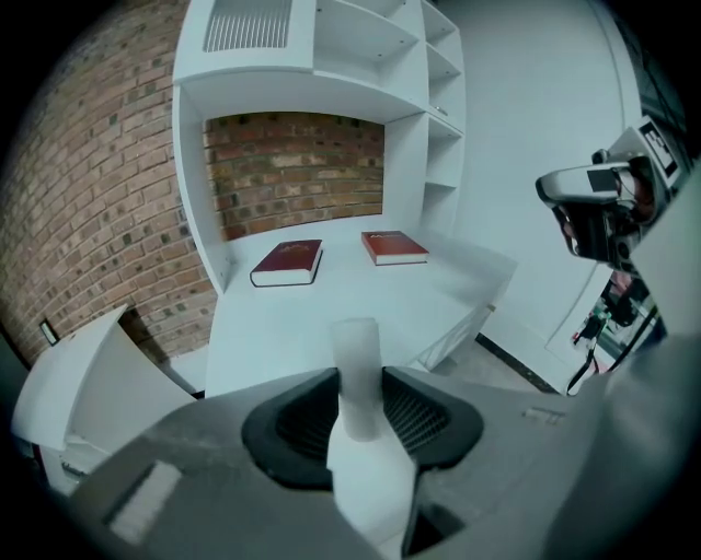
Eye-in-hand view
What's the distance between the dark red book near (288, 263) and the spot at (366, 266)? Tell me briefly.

roughly 212 mm

